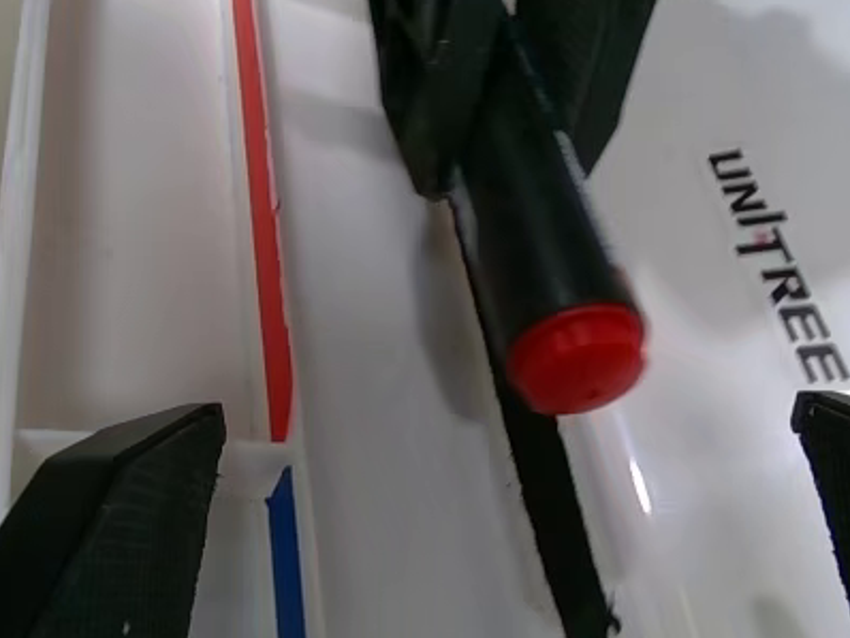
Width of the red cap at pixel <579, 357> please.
roughly 1.6 cm

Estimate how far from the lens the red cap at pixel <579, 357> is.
roughly 9.8 cm

